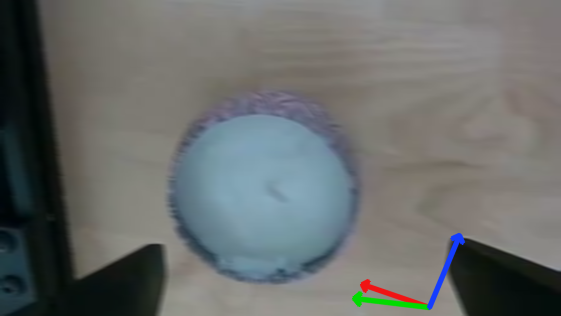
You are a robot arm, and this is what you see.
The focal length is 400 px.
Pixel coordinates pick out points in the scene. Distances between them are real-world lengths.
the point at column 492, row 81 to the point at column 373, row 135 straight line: 4.4 centimeters.
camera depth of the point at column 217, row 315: 19.6 centimeters.
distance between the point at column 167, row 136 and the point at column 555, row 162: 15.0 centimeters.
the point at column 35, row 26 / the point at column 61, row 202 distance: 6.7 centimeters.
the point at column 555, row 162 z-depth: 15.1 centimeters.
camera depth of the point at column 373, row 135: 15.6 centimeters.
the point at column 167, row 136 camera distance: 16.6 centimeters.
